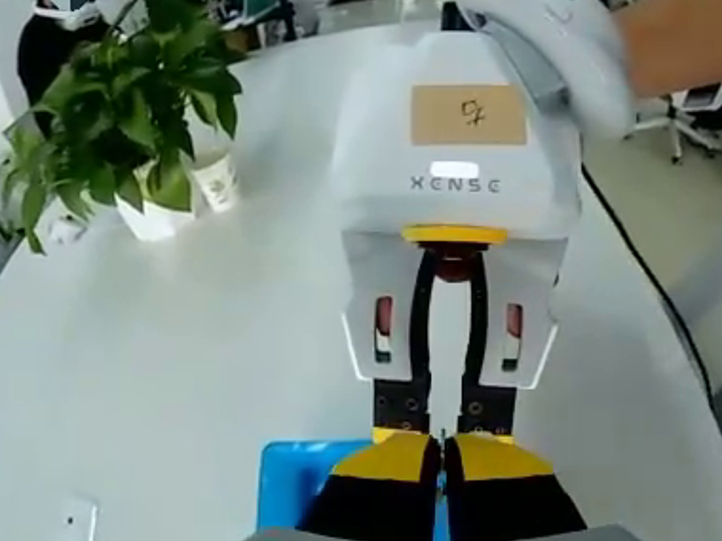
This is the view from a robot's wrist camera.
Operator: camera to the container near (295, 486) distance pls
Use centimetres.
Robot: Around 27.3 centimetres
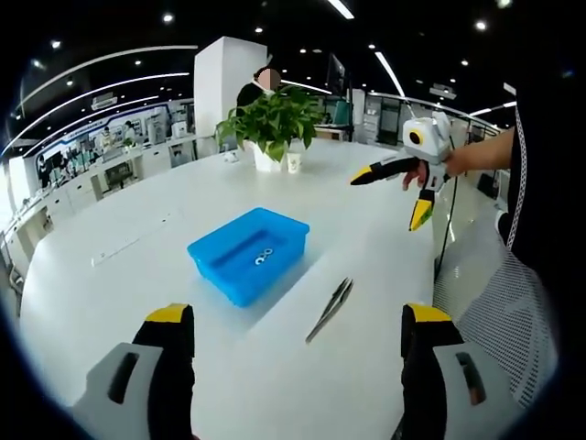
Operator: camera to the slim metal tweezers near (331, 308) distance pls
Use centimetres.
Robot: Around 24.1 centimetres
